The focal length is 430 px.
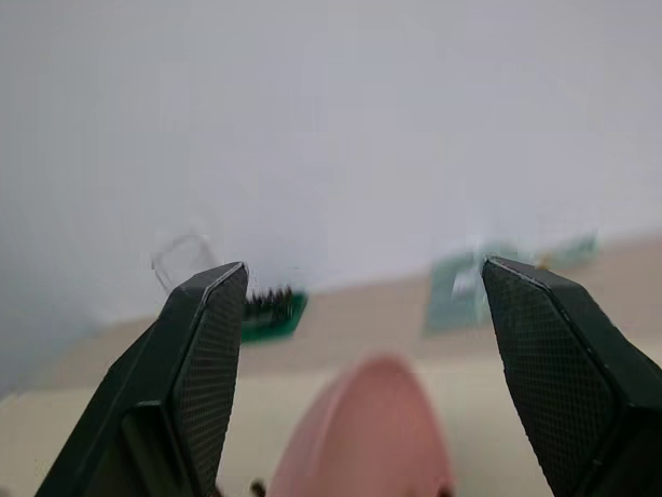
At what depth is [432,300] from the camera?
0.539 m

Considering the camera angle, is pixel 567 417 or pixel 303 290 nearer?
pixel 567 417

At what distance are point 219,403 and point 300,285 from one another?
1.987ft

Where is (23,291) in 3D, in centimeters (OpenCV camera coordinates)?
(-63.9, 9.0, 86.1)

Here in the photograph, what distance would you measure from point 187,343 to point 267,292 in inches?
25.41

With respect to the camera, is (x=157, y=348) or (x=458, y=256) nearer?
(x=157, y=348)

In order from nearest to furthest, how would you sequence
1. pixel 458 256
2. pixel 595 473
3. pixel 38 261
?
pixel 595 473 → pixel 458 256 → pixel 38 261

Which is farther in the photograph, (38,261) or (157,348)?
(38,261)

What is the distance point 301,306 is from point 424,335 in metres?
0.212

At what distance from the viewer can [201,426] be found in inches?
2.61

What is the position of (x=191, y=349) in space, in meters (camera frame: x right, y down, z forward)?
(-0.021, 0.015, 0.064)

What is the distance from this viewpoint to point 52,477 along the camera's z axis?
0.052 metres

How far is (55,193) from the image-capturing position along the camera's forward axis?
75.4cm

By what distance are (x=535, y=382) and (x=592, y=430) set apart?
15 millimetres

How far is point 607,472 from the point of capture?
0.061 meters

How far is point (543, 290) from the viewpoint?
0.074 m

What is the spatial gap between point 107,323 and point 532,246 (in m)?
0.783

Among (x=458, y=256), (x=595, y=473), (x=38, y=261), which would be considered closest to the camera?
(x=595, y=473)

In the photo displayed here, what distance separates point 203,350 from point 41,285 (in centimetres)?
95.9

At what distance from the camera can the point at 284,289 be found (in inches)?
27.14

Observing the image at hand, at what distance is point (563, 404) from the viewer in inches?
2.72

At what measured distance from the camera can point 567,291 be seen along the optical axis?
74 millimetres

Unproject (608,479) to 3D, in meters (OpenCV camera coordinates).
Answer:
(0.040, 0.033, 0.062)
